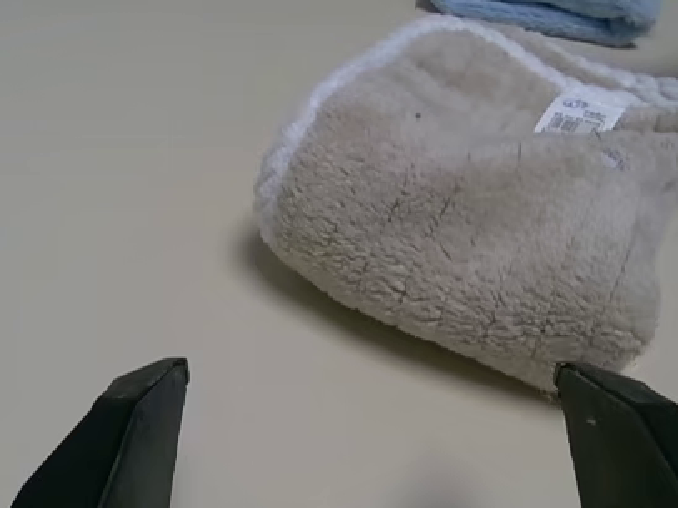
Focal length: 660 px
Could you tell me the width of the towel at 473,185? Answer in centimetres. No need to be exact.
12 centimeters
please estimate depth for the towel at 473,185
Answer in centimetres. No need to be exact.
20 centimeters
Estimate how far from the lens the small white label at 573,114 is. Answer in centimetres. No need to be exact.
25 centimeters
